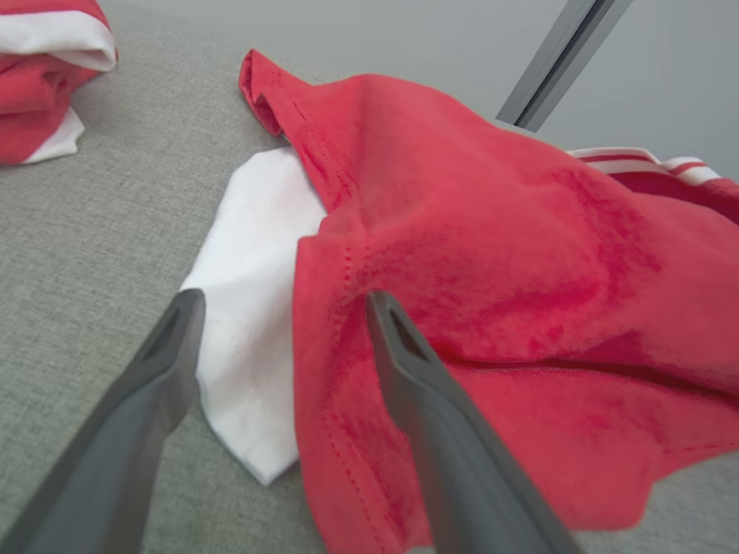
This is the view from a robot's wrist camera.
> Is the surface at (223, 213) nearer to the point the photo was taken from than the surface at (395, 345)?
No
> Is the surface at (447, 32) nearer to the point the photo was taken from than the surface at (245, 170)?
No
> Is the surface at (177, 7) nearer to the point the photo was taken from than the surface at (409, 184)?
No
